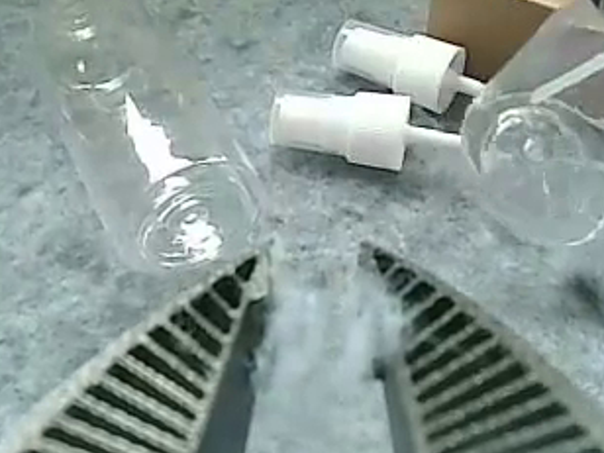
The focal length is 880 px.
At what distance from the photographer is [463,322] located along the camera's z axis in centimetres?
11.1

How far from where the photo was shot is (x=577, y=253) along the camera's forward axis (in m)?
0.255

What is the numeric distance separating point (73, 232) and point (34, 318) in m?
0.029

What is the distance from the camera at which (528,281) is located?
9.79 inches

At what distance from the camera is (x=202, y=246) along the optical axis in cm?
25.0

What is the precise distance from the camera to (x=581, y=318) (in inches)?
9.53

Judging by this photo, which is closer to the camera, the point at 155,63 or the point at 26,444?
the point at 26,444

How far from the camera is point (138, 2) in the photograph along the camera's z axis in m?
0.318

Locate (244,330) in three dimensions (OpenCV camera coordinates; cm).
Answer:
(-0.8, 1.4, 11.9)

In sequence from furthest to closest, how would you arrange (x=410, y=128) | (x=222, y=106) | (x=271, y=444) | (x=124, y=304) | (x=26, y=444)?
(x=222, y=106), (x=410, y=128), (x=124, y=304), (x=271, y=444), (x=26, y=444)

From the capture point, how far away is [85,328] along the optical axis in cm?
23.2

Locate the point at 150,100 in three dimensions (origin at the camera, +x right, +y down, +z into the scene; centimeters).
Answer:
(-4.9, -4.1, 28.6)

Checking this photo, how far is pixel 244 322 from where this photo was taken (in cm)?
11.9

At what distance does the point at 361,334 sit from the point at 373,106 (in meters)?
0.152

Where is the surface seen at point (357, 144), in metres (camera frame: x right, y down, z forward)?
(0.017, -0.024, 0.261)

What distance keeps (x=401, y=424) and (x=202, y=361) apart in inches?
0.99

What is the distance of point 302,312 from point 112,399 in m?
0.029

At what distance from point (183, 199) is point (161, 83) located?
5.1cm

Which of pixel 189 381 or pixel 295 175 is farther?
pixel 295 175

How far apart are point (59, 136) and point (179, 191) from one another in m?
0.043

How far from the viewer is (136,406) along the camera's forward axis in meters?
0.101

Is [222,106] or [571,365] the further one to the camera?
[222,106]

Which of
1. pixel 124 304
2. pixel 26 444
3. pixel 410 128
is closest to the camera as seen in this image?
pixel 26 444
